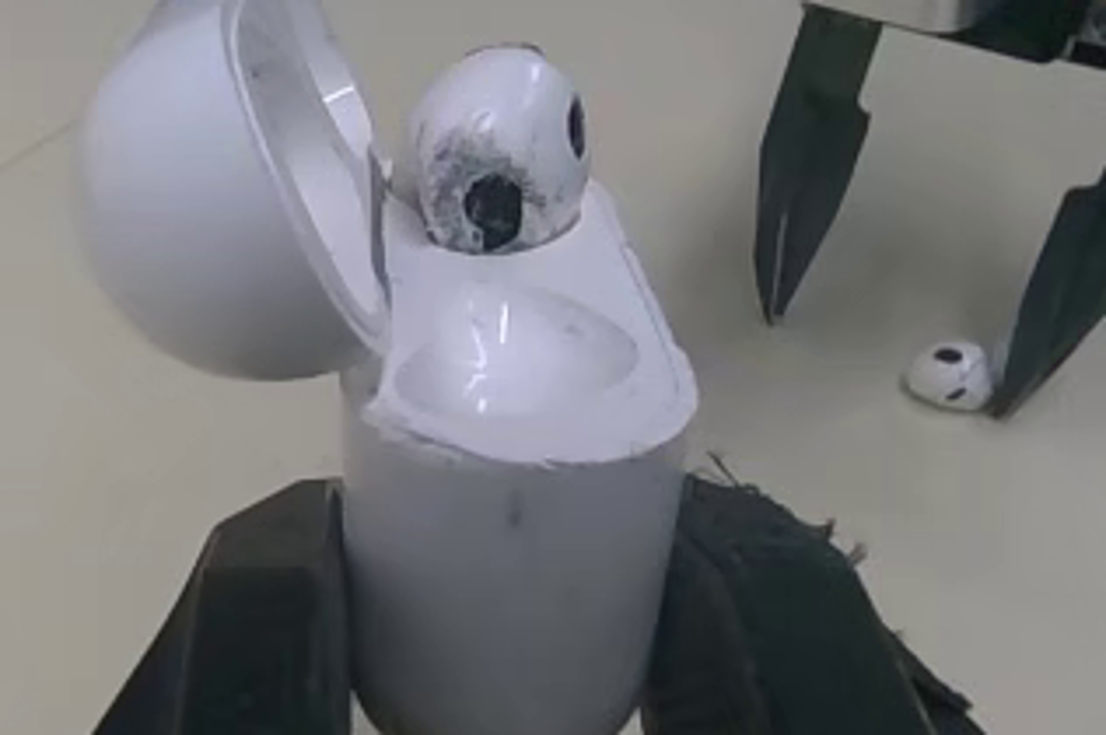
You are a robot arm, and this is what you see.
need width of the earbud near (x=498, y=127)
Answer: 1.1 cm.
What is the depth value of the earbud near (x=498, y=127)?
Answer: 8.3 cm.
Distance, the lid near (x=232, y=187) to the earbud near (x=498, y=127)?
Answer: 2.0 cm.
